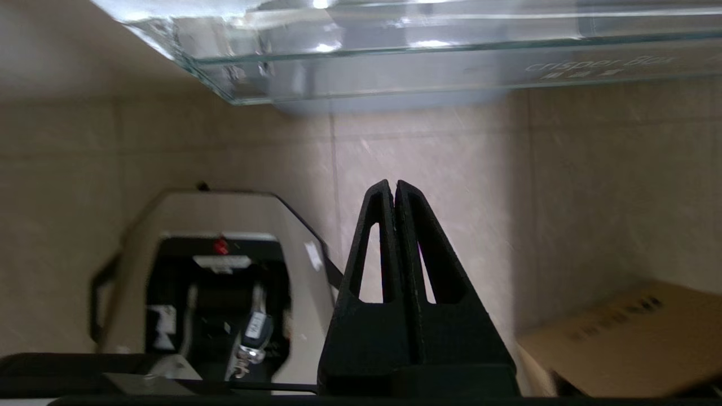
Input: camera to the point at (315, 343) distance pls
Measure in centimeters.
Output: 91.6 cm
Input: What's the spatial distance between the point at (271, 235) and the point at (315, 343) (centimeters)?
Output: 29.2 cm
Input: the depth at the point at (529, 382) (centimeters)?
Output: 114.6 cm
Input: depth from camera for the point at (170, 236)
Measure in centimeters.
Output: 91.2 cm
Input: Depth to the point at (435, 192), please. Measure in centimeters.
Output: 112.0 cm
Input: Depth of the point at (173, 245) from the viewer (centimeters)?
Output: 91.0 cm
Input: Could you estimate how far the point at (271, 235) is from the camera (centimeters)?
Output: 91.0 cm
